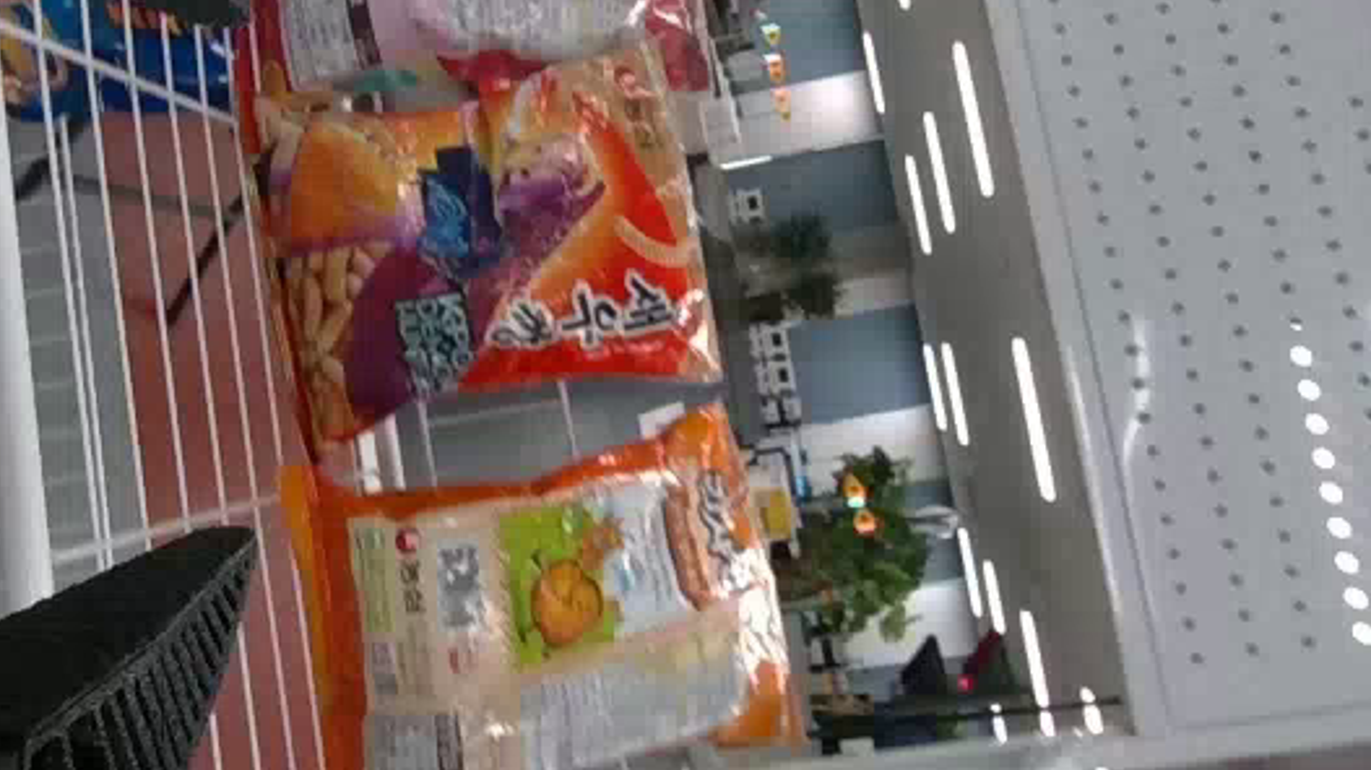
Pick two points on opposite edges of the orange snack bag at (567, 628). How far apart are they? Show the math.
Physical size ≈ 21.5 cm
Opposite edges: (314, 667), (775, 597)
Size in pixels = √((775 - 314)² + (667 - 597)²) = 466 px
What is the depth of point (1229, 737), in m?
0.474
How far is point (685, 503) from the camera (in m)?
0.485
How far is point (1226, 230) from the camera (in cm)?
48.5
